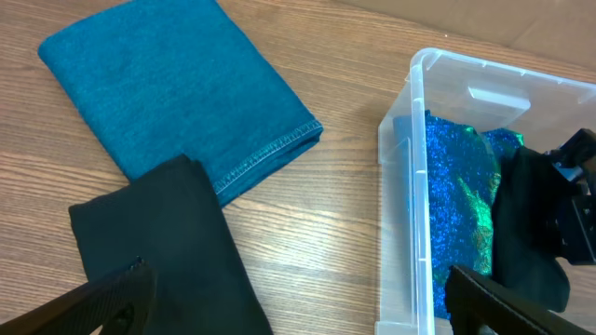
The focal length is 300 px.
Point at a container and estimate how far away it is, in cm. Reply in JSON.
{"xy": [487, 94], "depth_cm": 38.5}
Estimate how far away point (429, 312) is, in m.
0.23
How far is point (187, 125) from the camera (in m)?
0.35
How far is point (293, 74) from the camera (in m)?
0.46
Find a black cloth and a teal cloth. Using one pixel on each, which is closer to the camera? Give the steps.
Black cloth: at (155, 221), depth ≈ 28.3 cm
Teal cloth: at (177, 91), depth ≈ 36.0 cm
Compare the depths: 28.3 < 36.0
Answer: black cloth
